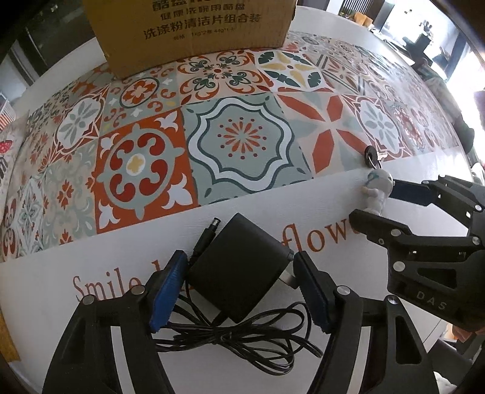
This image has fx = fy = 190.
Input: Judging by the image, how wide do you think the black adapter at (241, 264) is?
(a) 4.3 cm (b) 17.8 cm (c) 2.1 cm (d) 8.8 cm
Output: (a)
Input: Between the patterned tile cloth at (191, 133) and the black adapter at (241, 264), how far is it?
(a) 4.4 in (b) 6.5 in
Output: (a)
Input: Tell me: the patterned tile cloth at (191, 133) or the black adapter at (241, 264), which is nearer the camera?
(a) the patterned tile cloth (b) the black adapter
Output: (b)
